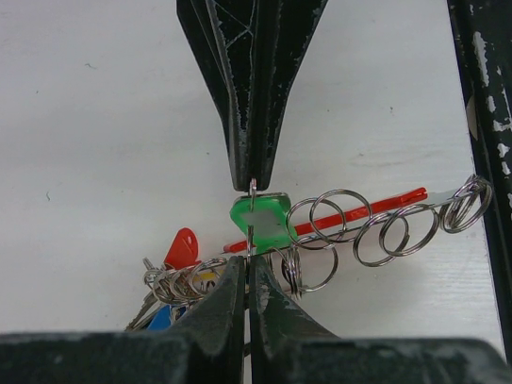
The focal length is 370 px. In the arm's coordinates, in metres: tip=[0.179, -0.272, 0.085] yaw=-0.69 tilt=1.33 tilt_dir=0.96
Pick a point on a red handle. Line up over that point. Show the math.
Red handle: at (324, 224)
Where the gripper would land: (286, 300)
Error right in the image: about 0.027 m
Error up in the image: about 0.039 m
Image right, in the arm's axes = (cos(yaw), sin(yaw)) = (cos(-0.69), sin(-0.69)) = (0.771, -0.637)
Image up, in the arm's axes = (-sin(yaw), cos(yaw)) = (0.637, 0.771)
Move = error right * image right + error up * image up = 0.027 * (0.771, -0.637) + 0.039 * (0.637, 0.771) = (0.046, 0.013) m
Goal = tip + move = (0.179, -0.272) + (0.046, 0.013) = (0.225, -0.259) m
Length of the move = sqrt(0.046^2 + 0.013^2) = 0.048 m
Lined up before moving (within 0.02 m)? 0.048 >= 0.02, so no
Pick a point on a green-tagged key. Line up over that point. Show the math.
Green-tagged key: at (272, 207)
Where the gripper would land: (286, 300)
Error right in the image: about 0.014 m (as if seen from straight overhead; perspective puts the point's pixel left of the landing spot)
Error up in the image: about 0.016 m
Image right, in the arm's axes = (cos(yaw), sin(yaw)) = (cos(-0.69), sin(-0.69)) = (0.771, -0.637)
Image up, in the arm's axes = (-sin(yaw), cos(yaw)) = (0.637, 0.771)
Move = error right * image right + error up * image up = 0.014 * (0.771, -0.637) + 0.016 * (0.637, 0.771) = (0.021, 0.003) m
Goal = tip + move = (0.179, -0.272) + (0.021, 0.003) = (0.200, -0.269) m
Length of the move = sqrt(0.021^2 + 0.003^2) = 0.021 m
Lined up before moving (within 0.02 m)? 0.021 >= 0.02, so no
